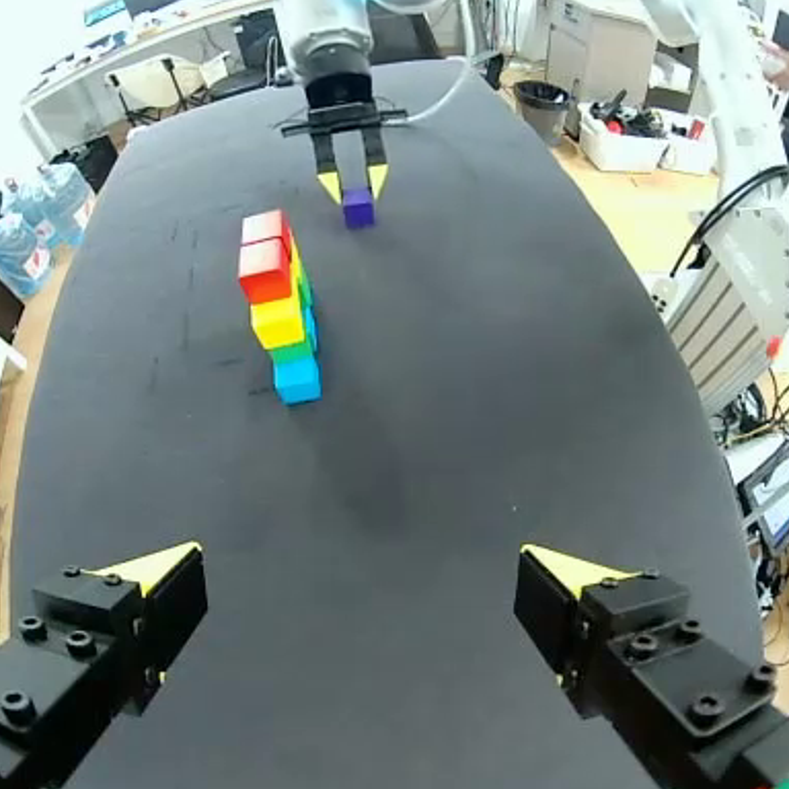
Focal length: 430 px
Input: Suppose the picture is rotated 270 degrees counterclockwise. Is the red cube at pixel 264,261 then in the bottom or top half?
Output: top
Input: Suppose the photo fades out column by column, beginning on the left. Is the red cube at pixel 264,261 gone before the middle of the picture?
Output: yes
